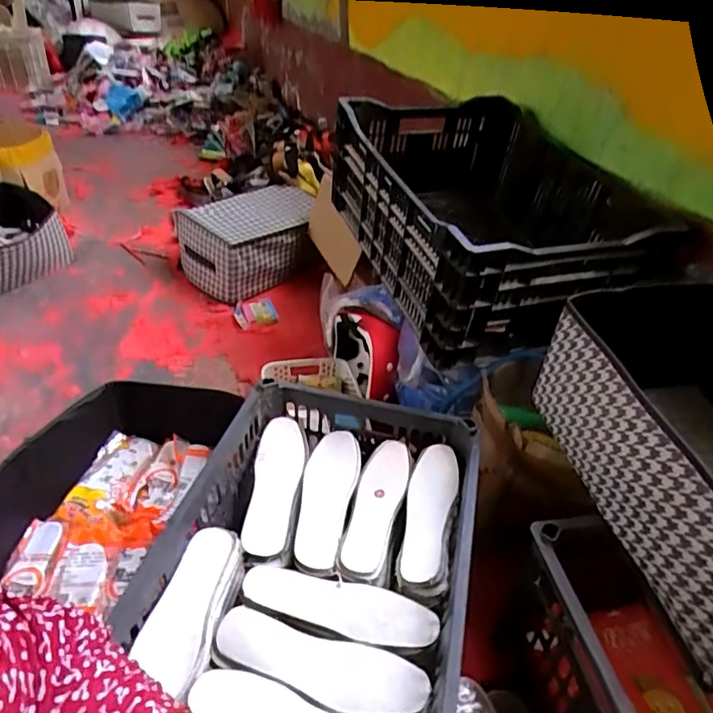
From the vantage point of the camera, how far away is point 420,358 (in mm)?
1010

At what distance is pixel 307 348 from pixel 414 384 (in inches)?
18.09

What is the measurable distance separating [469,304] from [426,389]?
0.831ft

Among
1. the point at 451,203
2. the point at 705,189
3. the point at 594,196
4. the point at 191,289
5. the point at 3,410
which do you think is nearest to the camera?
the point at 705,189

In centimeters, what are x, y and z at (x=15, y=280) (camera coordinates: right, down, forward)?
(-100.0, -22.3, 165.2)

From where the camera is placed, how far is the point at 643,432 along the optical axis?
1.953 feet

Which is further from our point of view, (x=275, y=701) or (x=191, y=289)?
(x=191, y=289)

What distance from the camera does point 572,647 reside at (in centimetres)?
61.7

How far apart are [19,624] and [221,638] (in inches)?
15.63

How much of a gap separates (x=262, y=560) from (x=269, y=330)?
2.755 ft

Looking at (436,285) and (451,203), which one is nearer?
(436,285)

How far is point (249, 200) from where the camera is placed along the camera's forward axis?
5.797 ft

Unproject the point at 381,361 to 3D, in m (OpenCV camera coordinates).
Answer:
(0.051, 0.011, 1.137)

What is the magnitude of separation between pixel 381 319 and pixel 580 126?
1.809ft

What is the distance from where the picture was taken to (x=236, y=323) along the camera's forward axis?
150.1 cm

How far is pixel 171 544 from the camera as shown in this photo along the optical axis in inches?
25.52

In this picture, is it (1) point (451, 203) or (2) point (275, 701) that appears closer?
(2) point (275, 701)

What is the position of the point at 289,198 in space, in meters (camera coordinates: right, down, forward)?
(-0.209, -0.491, 1.748)

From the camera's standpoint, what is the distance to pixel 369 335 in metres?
1.127

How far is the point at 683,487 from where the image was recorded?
0.547 m

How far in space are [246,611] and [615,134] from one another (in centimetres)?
102.7

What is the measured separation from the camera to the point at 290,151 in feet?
5.640

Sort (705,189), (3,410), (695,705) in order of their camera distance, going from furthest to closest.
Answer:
(3,410)
(705,189)
(695,705)
